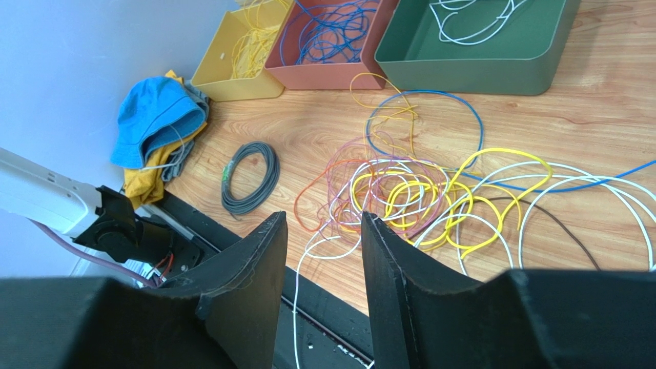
| point (397, 56) depth estimate | 43.1 centimetres. |
| point (309, 284) depth (from camera) | 39.7 centimetres. |
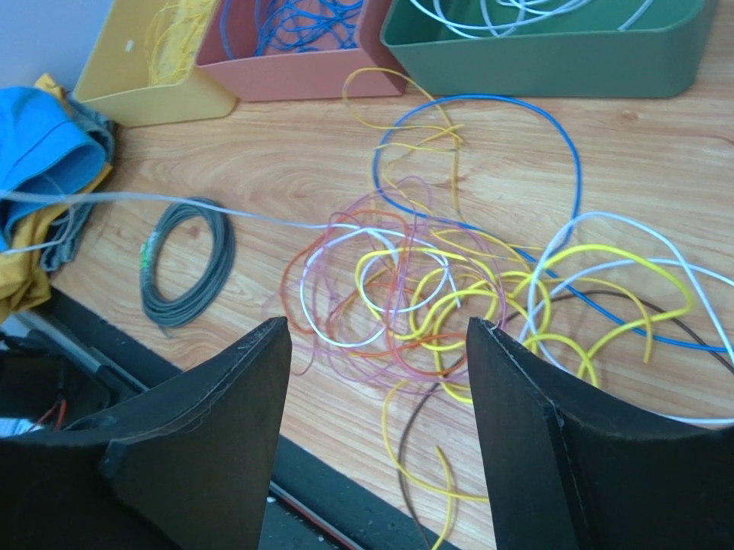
| point (507, 470) depth estimate | 9.8 centimetres. |
| point (9, 160) depth (from camera) | 54.7 centimetres. |
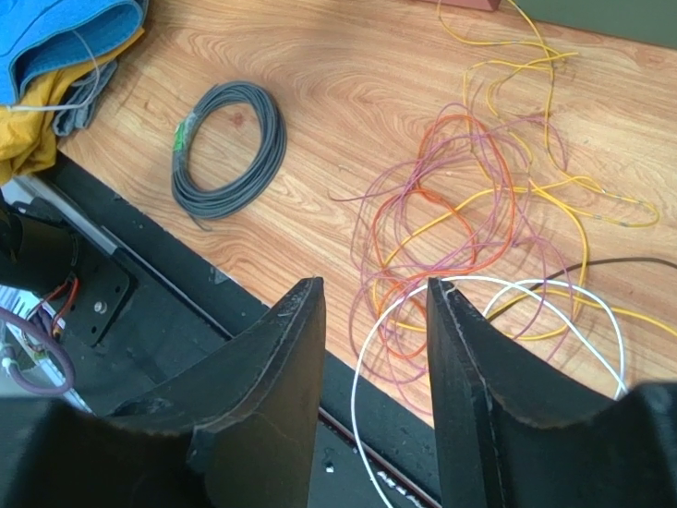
| point (185, 34) depth estimate | 59.7 centimetres. |
| point (363, 188) depth (from camera) | 43.4 centimetres. |
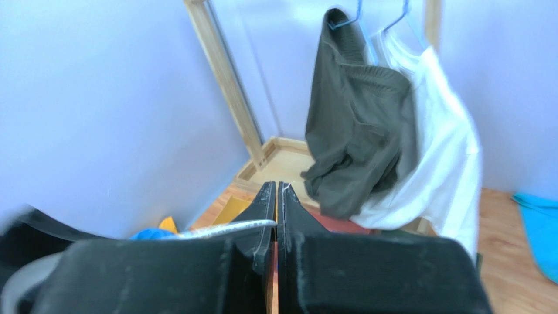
| point (124, 212) depth estimate | 77.2 centimetres. |
| point (375, 93) depth (from camera) | 44.6 centimetres. |
